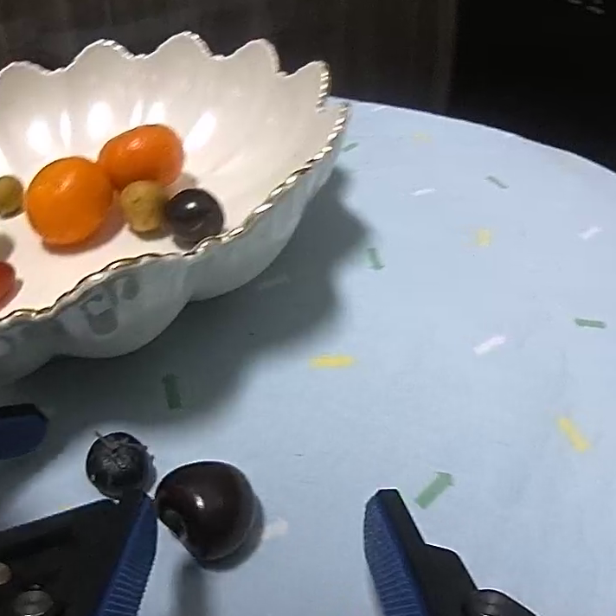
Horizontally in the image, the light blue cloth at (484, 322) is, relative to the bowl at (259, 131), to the right.
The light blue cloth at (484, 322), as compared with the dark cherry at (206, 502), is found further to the right in the image.
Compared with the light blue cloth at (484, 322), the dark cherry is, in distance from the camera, closer.
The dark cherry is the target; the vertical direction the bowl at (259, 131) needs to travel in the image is down.
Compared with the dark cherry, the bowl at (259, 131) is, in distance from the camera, farther.
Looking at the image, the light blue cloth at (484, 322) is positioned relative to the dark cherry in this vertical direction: up.
